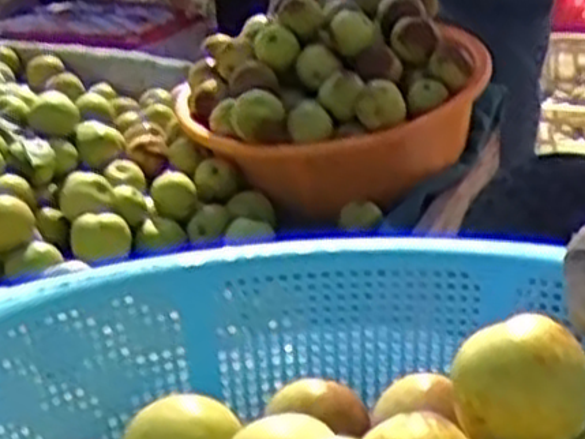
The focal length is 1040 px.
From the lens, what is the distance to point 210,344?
416 millimetres

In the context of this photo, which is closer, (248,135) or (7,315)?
(7,315)

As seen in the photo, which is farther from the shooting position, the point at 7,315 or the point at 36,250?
the point at 36,250

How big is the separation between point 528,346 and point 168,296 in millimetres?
155

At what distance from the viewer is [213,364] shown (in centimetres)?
41.6

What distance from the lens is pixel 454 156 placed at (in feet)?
2.869

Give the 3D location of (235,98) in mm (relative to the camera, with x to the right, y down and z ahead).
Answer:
(-44, -93, 811)

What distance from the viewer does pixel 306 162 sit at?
814 mm

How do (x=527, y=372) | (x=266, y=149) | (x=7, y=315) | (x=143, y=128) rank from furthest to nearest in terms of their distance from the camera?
1. (x=143, y=128)
2. (x=266, y=149)
3. (x=7, y=315)
4. (x=527, y=372)

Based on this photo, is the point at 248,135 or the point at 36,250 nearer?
the point at 36,250

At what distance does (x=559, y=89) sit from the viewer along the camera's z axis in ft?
6.179

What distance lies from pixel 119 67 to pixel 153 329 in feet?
2.282

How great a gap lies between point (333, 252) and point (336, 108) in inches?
15.76

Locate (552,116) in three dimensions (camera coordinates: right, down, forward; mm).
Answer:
(388, -154, 1524)

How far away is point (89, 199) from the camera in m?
0.758

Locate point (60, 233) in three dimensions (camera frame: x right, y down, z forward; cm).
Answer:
(-16.9, 1.1, 78.0)

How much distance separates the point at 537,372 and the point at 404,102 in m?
0.517

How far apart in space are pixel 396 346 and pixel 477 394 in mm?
109

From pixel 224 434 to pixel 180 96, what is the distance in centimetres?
59.3

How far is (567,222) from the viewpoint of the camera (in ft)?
1.945

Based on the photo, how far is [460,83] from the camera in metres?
0.837

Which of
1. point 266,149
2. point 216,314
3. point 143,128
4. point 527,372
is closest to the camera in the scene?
point 527,372

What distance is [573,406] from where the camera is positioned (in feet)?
1.027
